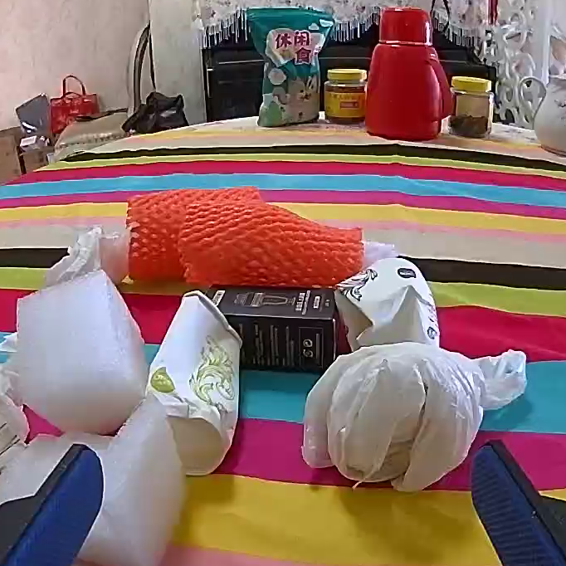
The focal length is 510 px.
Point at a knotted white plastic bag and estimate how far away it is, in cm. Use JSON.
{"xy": [394, 416], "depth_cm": 19.7}
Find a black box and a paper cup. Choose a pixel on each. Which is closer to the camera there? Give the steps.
Black box: at (278, 329), depth ≈ 29.7 cm
Paper cup: at (199, 383), depth ≈ 25.2 cm
Compare the depths: 25.2 < 29.7
Closer to the camera: paper cup
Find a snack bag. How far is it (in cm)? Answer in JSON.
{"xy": [295, 67], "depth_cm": 86.3}
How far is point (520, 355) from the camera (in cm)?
27.7
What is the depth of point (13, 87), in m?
3.475
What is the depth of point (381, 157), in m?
0.720
